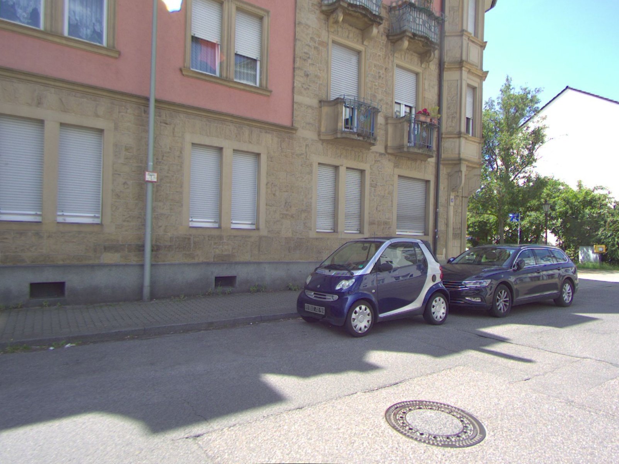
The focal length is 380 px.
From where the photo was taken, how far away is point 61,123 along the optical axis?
719 cm

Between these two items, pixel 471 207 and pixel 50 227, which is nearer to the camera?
pixel 50 227

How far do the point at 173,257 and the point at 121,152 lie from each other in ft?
7.68

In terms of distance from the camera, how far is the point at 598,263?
2447 cm

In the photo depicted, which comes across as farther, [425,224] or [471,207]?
[471,207]

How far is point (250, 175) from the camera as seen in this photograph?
9538 millimetres

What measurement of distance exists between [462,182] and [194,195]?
9855 millimetres

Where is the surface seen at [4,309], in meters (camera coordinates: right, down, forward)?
(-5.31, 1.29, 6.49)

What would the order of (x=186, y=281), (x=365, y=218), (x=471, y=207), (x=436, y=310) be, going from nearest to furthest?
(x=436, y=310) < (x=186, y=281) < (x=365, y=218) < (x=471, y=207)

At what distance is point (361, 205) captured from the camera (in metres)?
11.5

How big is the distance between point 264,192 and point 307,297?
3.89 meters

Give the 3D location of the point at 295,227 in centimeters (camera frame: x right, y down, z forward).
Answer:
(-38, -12, 1010)

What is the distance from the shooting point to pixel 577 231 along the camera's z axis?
2613 cm

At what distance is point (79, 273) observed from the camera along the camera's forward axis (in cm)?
723

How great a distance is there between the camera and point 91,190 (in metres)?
7.58

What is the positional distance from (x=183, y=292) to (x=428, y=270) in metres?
5.19

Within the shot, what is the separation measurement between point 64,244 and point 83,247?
1.05 ft

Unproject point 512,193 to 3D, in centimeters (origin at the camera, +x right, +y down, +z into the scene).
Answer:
(1305, -241, 2491)

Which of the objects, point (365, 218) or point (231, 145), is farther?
point (365, 218)

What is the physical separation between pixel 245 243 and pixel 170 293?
2.08 meters

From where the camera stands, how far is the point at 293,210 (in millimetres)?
10052

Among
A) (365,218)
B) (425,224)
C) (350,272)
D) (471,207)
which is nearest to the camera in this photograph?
(350,272)

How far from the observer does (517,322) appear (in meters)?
7.34
